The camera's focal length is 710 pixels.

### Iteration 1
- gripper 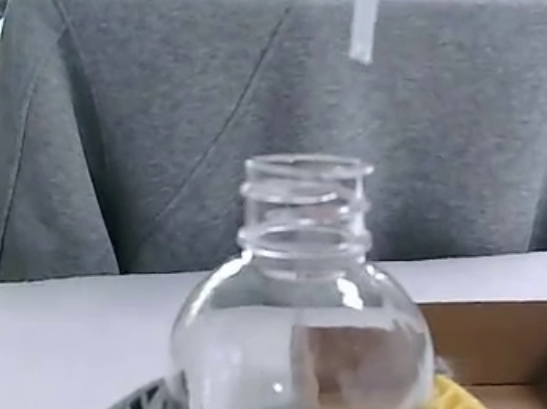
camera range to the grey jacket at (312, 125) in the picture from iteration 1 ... 0.50 meters

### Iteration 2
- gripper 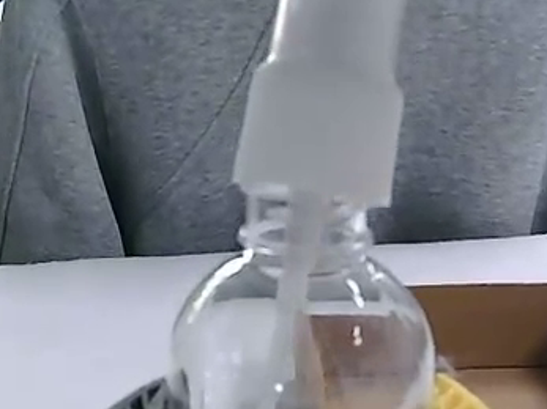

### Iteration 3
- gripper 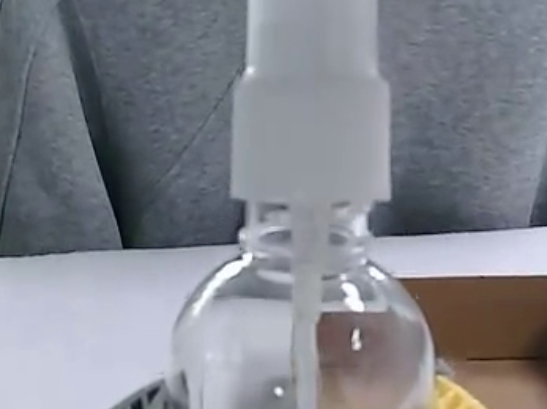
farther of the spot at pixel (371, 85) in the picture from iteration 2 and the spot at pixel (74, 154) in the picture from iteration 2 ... the spot at pixel (74, 154) in the picture from iteration 2
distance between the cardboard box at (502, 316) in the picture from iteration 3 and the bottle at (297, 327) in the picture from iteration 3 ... 0.29 meters
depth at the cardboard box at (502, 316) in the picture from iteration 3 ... 0.36 meters
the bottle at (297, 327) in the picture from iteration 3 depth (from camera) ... 0.10 meters
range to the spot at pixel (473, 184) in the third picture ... 0.53 meters
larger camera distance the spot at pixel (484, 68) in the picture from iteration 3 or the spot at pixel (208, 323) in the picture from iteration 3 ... the spot at pixel (484, 68) in the picture from iteration 3
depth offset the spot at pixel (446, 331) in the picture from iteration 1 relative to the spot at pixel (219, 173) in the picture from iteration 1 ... -0.15 meters
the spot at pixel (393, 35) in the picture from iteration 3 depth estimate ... 0.48 meters
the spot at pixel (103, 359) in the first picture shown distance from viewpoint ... 0.39 meters
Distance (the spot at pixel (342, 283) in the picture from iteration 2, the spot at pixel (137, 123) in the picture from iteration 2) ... 0.42 meters
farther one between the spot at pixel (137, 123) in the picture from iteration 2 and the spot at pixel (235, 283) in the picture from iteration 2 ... the spot at pixel (137, 123) in the picture from iteration 2
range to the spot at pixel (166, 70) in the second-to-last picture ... 0.49 meters
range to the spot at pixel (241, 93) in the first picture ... 0.49 meters
